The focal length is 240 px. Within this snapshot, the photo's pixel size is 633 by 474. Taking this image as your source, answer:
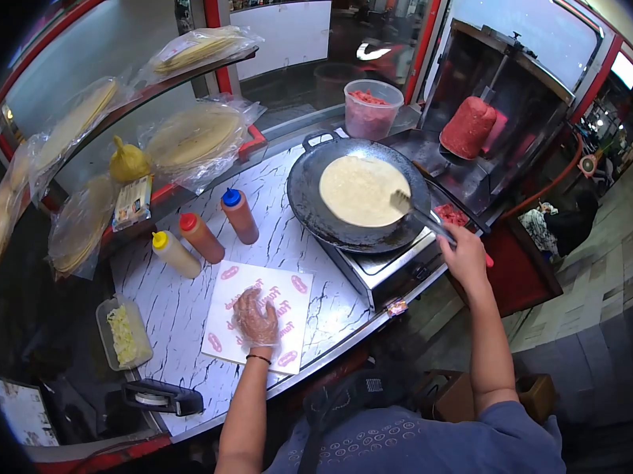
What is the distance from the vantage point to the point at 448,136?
60.8 centimetres

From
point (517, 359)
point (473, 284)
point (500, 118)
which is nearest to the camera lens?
point (473, 284)

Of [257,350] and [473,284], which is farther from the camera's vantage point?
[257,350]

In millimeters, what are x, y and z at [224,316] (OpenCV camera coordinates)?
(-234, 199, 561)

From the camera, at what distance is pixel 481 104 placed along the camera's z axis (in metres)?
0.471

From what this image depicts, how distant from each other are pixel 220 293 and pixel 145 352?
299 millimetres

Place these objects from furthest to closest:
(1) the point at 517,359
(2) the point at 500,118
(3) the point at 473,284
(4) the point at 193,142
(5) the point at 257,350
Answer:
(1) the point at 517,359 → (2) the point at 500,118 → (5) the point at 257,350 → (4) the point at 193,142 → (3) the point at 473,284

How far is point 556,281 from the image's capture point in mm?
615

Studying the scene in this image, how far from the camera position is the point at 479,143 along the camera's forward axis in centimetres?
55.7

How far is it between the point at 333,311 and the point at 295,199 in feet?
0.921

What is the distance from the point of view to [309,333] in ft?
1.796

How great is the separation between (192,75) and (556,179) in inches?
37.29

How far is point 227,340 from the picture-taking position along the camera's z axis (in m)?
0.532

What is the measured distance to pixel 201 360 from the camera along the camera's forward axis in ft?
1.666

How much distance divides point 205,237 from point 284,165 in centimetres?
38.8

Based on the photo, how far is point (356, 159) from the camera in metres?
0.604

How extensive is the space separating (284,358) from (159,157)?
1.708 feet

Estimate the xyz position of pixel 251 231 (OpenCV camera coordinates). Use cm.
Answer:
(-16.3, -1.4, 59.2)

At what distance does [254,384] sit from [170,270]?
1.356 ft

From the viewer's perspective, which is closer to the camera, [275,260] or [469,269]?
[469,269]

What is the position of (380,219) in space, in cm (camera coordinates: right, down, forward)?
(14.5, -4.1, 53.6)

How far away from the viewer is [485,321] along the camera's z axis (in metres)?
0.329
